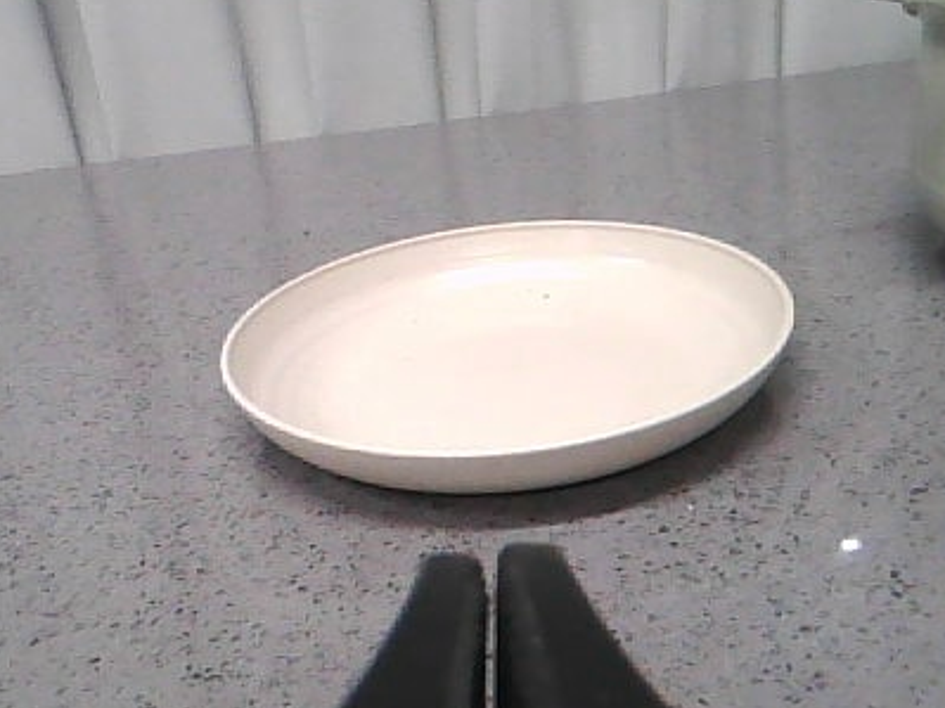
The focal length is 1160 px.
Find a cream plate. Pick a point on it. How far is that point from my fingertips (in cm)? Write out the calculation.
Where the fingertips would meet: at (482, 637), depth ≈ 12.0 cm
Cream plate: at (505, 351), depth ≈ 41.8 cm
Forward = object depth - fingertip depth = 41.8 - 12.0 = 29.8 cm
Right of the fingertips ≈ 0.9 cm
Down from the fingertips ≈ -2.8 cm
Distance = √(forward² + right² + down²) = √(29.8² + 0.9² + (-2.8)²) = 29.9 cm
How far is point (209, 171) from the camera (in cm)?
73.0
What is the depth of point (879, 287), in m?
0.449
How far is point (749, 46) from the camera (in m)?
0.829
